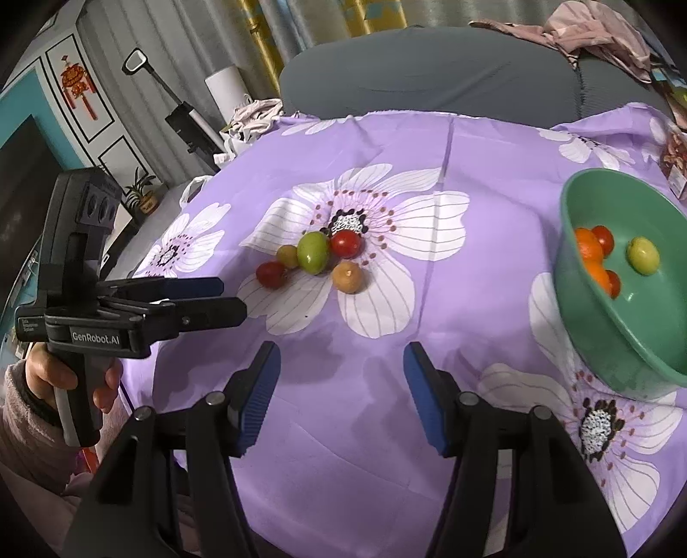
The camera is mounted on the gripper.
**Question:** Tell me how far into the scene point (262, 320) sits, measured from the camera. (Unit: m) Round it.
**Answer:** 0.23 m.

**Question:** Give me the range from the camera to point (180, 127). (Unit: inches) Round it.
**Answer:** 40 in.

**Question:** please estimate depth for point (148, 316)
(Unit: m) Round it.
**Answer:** 0.10 m.

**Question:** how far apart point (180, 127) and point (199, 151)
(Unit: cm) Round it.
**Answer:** 19 cm.

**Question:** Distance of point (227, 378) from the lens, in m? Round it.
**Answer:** 0.20 m.

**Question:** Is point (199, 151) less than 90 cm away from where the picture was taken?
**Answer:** No.

